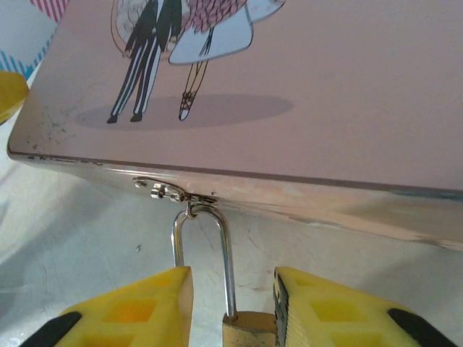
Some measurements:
Is the padlock at <249, 329> still farther away than 0.02 m along the line the tool tip is pointing?
No
Relative to my gripper, is the pink box at <304, 87> on the left or the right?
Right
How far away along the pointing direction is the pink box at <304, 87> from the gripper fingertips?
0.006 m
wrist cam says up or down from the tool axis for the padlock at <249, 329>?
Down
What's the lateral misalignment of the padlock at <249, 329> relative to the jaws?
Right by 0.007 m
